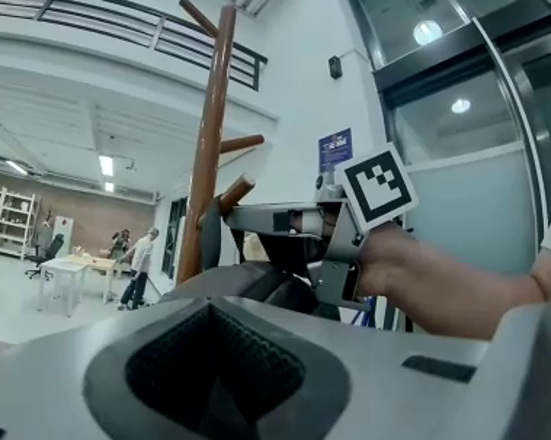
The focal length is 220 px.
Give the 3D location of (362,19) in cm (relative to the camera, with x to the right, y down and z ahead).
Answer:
(114.4, -213.7, 192.6)

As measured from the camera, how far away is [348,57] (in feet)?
5.371

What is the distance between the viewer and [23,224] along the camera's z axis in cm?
313.0

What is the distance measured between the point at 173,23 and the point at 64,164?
3891 millimetres

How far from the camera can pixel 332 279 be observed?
0.219m

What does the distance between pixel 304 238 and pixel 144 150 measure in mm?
3613

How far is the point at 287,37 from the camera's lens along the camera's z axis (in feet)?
7.373

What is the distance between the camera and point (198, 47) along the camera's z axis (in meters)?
1.968

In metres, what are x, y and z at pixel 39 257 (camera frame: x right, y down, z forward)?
(-4.910, 1.046, 2.993)

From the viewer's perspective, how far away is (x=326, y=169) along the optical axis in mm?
1757

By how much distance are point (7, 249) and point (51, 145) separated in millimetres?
3417

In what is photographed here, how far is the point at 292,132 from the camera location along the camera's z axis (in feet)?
6.861

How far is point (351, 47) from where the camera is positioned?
1.606 metres

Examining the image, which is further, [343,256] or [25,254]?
[25,254]

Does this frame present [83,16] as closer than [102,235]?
Yes

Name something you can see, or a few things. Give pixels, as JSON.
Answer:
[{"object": "bag", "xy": [228, 283]}]

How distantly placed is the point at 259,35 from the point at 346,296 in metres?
3.678

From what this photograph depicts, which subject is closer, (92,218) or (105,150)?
(105,150)
